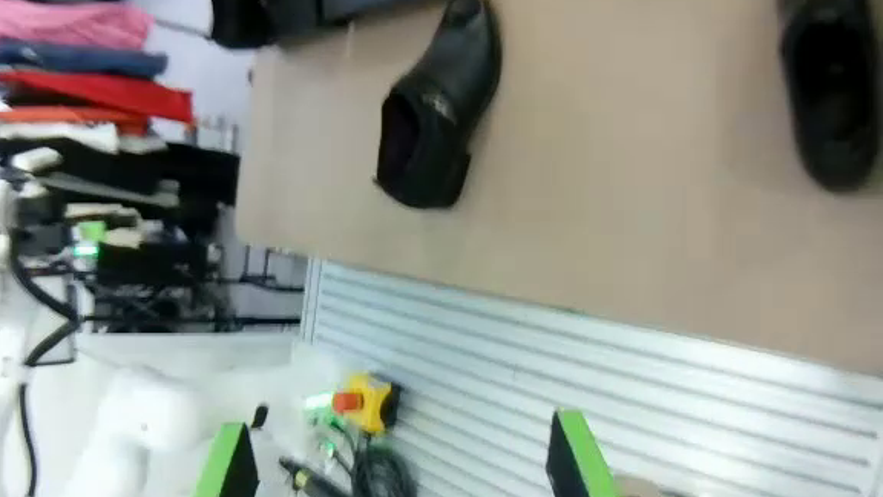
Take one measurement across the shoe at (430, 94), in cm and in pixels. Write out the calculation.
Real span ≈ 10.5 cm
Edge pixels: (395, 83), (484, 113)
Span in pixels = √((484 − 395)² + (113 − 83)²) = 94 px
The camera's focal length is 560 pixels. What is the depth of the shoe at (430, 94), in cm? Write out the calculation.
Distance from the camera = focal length × real span ÷ span in pixels = 560 × 10.5 ÷ 94 = 62.6 cm
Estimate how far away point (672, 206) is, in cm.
45.3
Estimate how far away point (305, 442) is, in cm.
95.9
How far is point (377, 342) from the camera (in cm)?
95.2
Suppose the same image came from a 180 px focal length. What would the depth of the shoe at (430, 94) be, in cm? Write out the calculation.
Distance from the camera = focal length × real span ÷ span in pixels = 180 × 10.5 ÷ 94 = 20.1 cm
